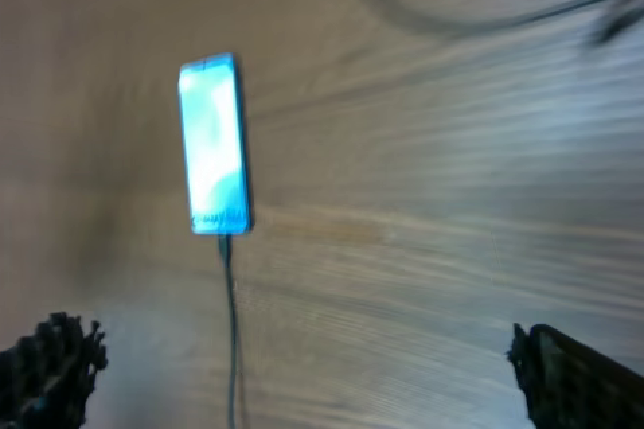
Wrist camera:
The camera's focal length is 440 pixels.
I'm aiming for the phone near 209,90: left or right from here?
left

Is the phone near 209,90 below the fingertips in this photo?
no

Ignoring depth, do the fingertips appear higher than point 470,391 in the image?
yes

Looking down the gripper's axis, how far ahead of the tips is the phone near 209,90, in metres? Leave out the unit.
0.330

